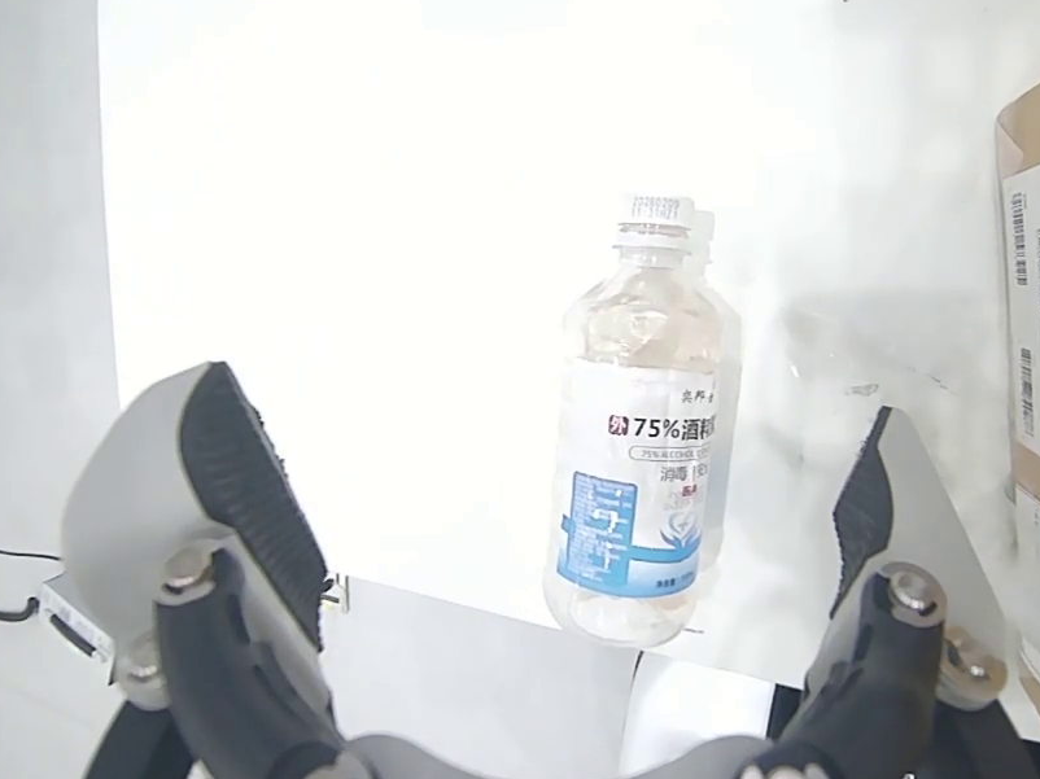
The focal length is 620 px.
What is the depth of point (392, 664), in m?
1.11
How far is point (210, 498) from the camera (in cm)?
8.5
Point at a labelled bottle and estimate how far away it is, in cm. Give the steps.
Pixel: (642, 341)
Edges: (618, 643), (655, 196)
Apparent size = √((655 − 618)² + (643 − 196)²) = 449 px
Physical size ≈ 17.6 cm
Depth = focal length × physical size ÷ apparent size = 620 × 17.6 ÷ 449 = 24.3 cm
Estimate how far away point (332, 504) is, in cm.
35.4
